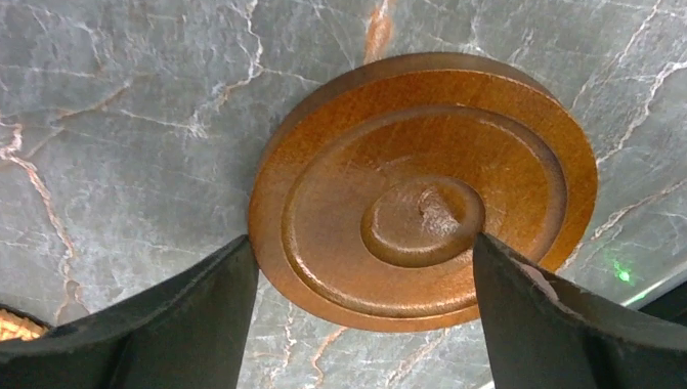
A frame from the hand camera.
<question>Is the spot at [273, 95] at a shallower depth than the spot at [200, 384]?</question>
<answer>nope</answer>
<question>Now determine: the spot at [650, 214] or the spot at [80, 54], which is farther from the camera?</question>
<answer>the spot at [650, 214]</answer>
<question>For this photo, is the spot at [135, 300] or the spot at [329, 85] closer to the camera?</question>
<answer>the spot at [135, 300]</answer>
<question>From this vantage point, how far off is the spot at [306, 242]? A rough figure will do.</question>
<answer>approximately 14 centimeters</answer>
<question>The spot at [273, 95] to the spot at [200, 384], how far? A rough figure will do.</question>
<answer>approximately 7 centimeters</answer>
